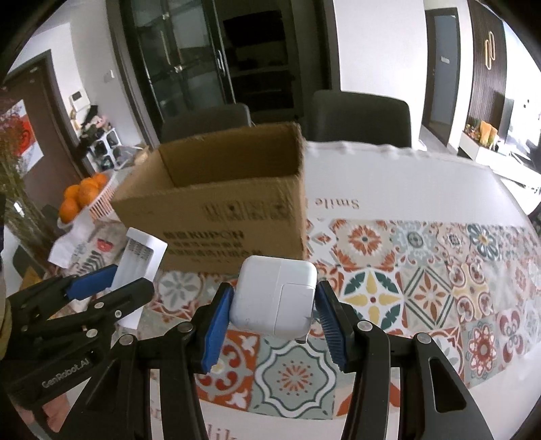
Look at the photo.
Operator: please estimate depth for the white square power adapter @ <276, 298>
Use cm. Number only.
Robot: 10.6
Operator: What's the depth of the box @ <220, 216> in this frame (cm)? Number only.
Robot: 19.5
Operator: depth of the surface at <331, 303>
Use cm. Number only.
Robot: 9.3
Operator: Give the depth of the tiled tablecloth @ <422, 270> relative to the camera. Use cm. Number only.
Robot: 24.6
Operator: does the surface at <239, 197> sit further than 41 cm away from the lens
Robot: No.
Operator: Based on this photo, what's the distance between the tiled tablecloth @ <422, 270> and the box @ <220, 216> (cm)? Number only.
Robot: 28.3
